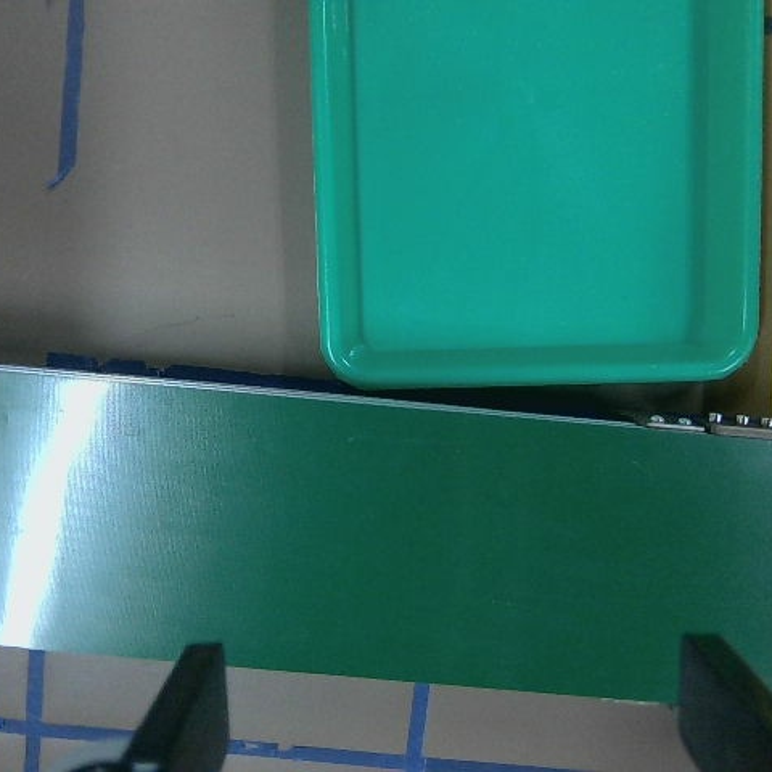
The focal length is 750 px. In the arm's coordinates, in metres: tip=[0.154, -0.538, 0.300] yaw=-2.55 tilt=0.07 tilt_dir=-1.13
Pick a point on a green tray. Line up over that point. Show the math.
Green tray: pixel (537, 164)
Going straight down, the gripper lands at: (412, 478)
Gap right in the picture ≈ 0.079 m
Gap up in the picture ≈ 0.176 m
Picture right, in the arm's axes = (cos(yaw), sin(yaw)) = (cos(-2.55), sin(-2.55)) = (-0.830, -0.558)
Picture up, in the arm's axes = (-sin(yaw), cos(yaw)) = (0.558, -0.830)
Move = gap right · picture right + gap up · picture up = 0.079 · (-0.830, -0.558) + 0.176 · (0.558, -0.830) = (0.033, -0.190) m
Target = tip + move = (0.154, -0.538) + (0.033, -0.190) = (0.187, -0.728) m
Length of the move = √(0.033² + (-0.190)²) = 0.193 m
Lined up before moving (within 0.02 m)? 0.193 ≥ 0.02, so no
